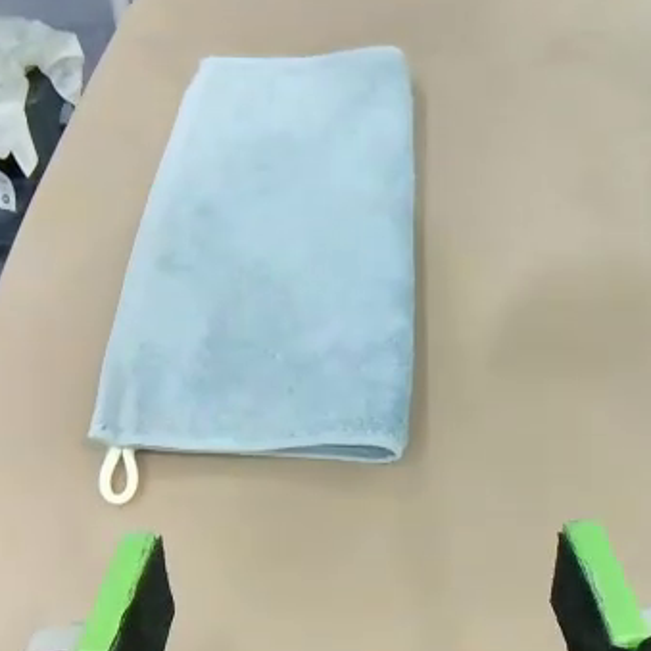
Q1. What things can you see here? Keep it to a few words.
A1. Folded blue cloth with loop, tan surface, green-and-black gripper tips, white item in corner

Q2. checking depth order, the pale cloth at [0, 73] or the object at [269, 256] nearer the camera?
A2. The object at [269, 256].

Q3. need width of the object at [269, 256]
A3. 184 mm.

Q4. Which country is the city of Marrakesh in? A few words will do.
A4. Morocco, in North Africa

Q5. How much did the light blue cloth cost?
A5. Can't tell from the photo

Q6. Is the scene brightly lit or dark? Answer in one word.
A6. Bright

